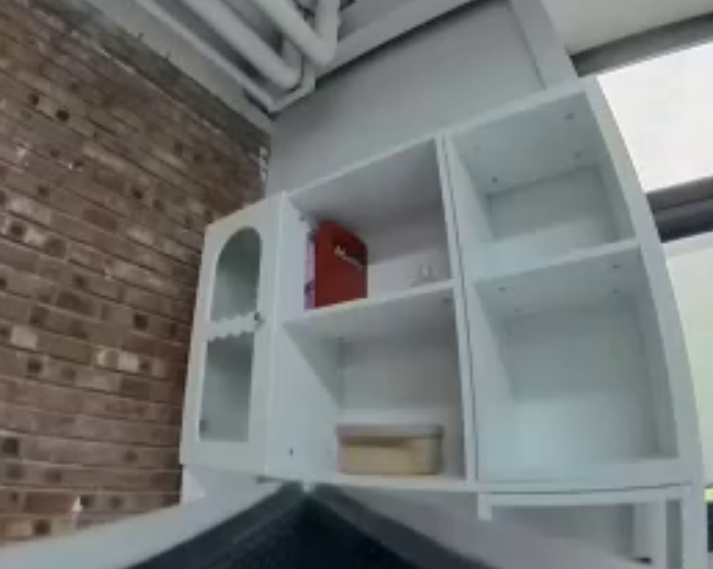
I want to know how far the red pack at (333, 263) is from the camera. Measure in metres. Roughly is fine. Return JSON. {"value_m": 0.98}
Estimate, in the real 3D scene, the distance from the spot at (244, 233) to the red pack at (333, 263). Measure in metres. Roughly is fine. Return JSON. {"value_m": 0.25}
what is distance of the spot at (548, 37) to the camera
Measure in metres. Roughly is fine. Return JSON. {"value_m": 1.13}
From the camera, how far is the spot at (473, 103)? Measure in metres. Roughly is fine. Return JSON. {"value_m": 1.22}
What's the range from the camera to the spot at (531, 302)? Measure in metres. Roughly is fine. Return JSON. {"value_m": 0.76}
